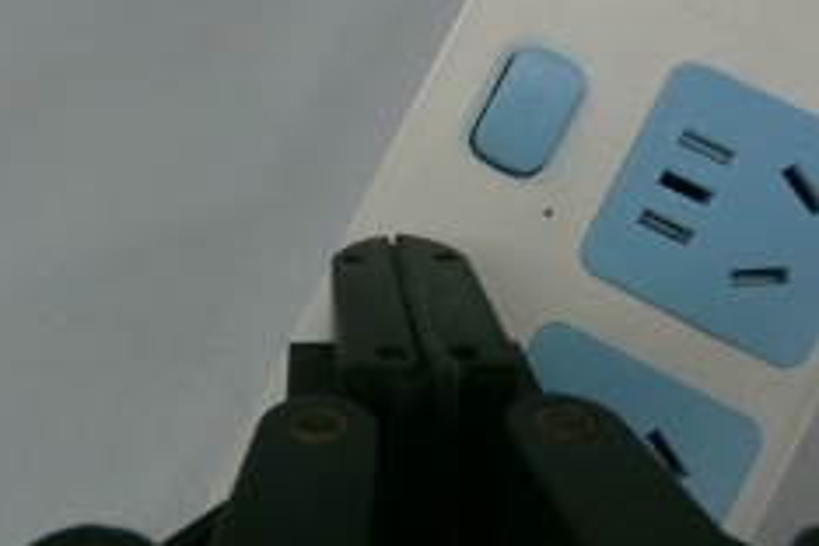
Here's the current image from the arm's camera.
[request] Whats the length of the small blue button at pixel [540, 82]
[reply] 1.9 centimetres
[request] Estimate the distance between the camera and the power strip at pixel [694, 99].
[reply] 10.8 centimetres
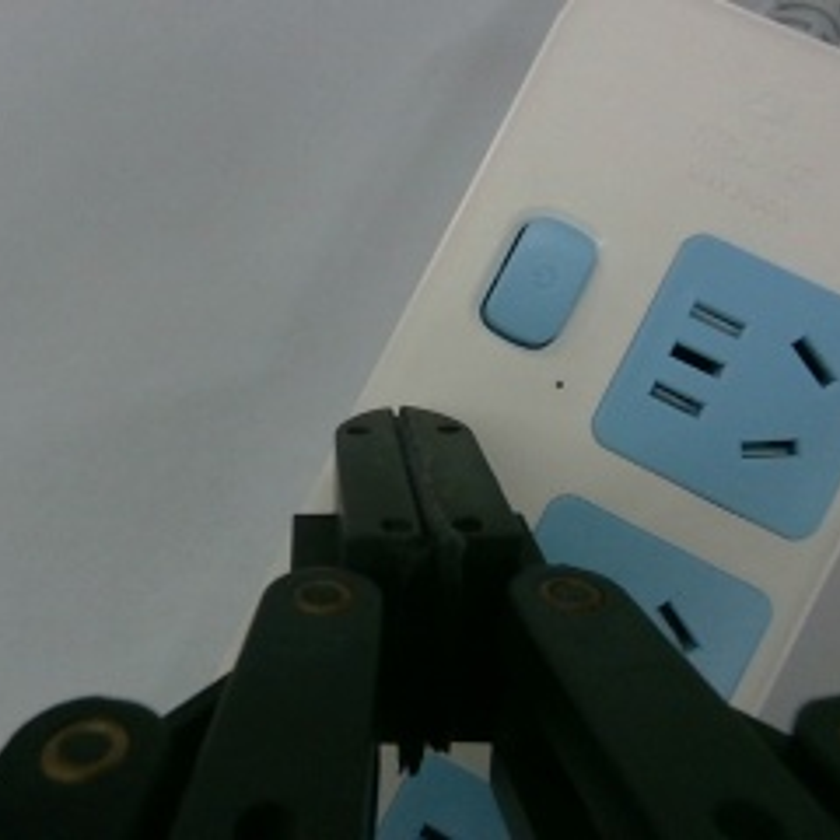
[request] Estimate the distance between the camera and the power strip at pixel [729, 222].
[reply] 10.8 centimetres
